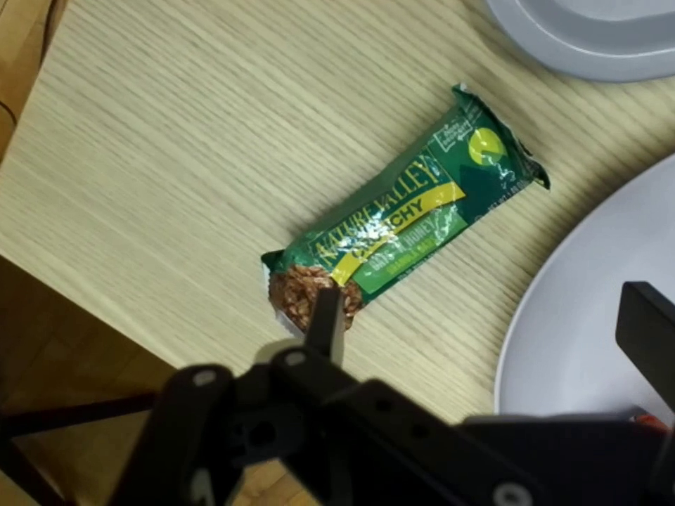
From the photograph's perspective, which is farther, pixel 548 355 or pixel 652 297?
pixel 548 355

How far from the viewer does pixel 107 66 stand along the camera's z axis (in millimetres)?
239

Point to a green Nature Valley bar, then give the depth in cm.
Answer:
(400,210), 20.7 cm

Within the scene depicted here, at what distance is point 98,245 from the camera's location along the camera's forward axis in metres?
0.275

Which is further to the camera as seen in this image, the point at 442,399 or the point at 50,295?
the point at 50,295

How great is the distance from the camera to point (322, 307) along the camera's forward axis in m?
0.143

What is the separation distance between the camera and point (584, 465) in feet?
0.275

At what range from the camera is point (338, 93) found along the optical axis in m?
0.219

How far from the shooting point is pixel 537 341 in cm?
23.3

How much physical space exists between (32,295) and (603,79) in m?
1.427

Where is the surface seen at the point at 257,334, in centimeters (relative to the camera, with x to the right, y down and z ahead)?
(-4.1, 4.2, 27.2)

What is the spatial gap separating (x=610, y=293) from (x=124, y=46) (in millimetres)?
239

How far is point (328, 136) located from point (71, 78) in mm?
120

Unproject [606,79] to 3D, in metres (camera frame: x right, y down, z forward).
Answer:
(0.097, -0.063, 0.178)

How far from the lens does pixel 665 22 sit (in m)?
0.180

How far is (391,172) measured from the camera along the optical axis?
21.4cm

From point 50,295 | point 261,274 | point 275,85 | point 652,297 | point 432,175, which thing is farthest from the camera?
point 50,295

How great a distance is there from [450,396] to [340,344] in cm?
13.3

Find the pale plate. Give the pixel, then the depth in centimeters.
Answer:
(562, 282), 21.8 centimeters
